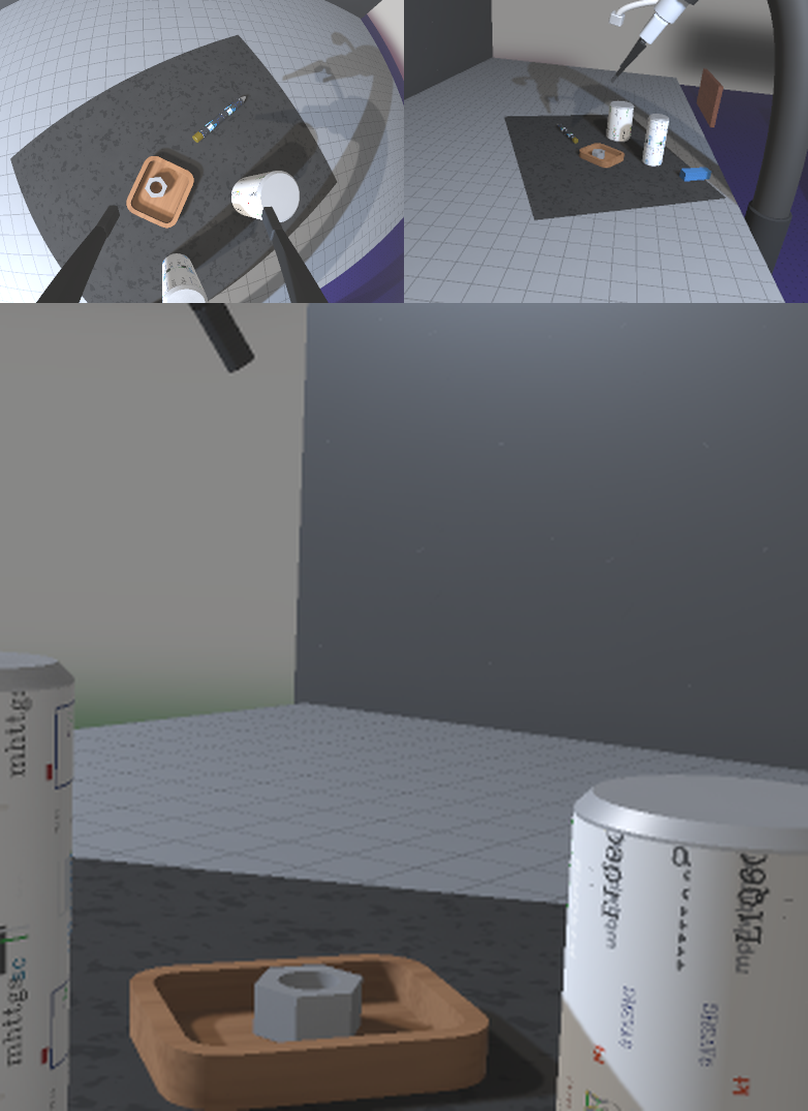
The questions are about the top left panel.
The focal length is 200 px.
the marker at x=218, y=119 observed depth: 36.1 cm
the can at x=182, y=288 camera range: 18.4 cm
estimated depth of the nut at x=148, y=187: 30.9 cm
